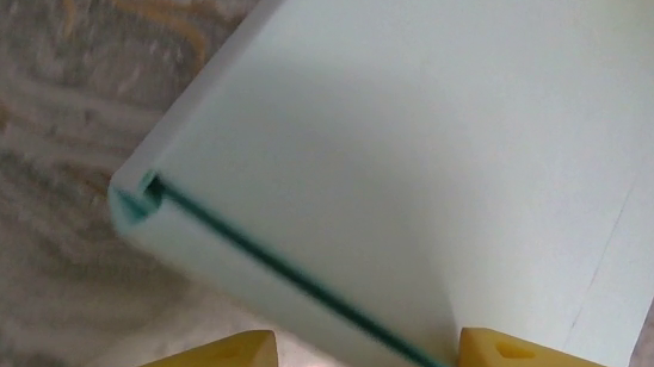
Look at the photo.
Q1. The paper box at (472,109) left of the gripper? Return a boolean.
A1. False

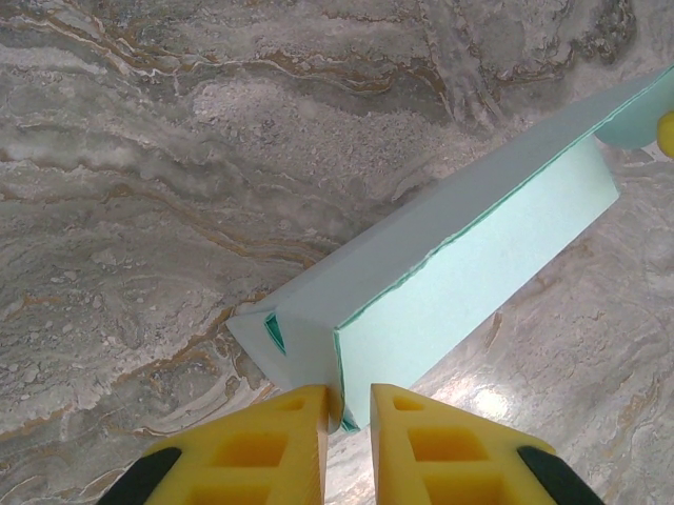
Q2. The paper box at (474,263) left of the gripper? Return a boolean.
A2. False

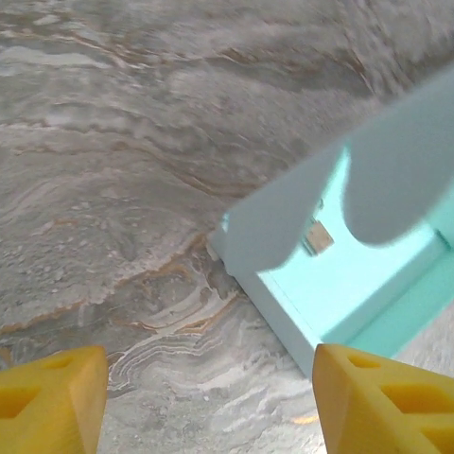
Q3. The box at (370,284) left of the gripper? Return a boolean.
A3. False

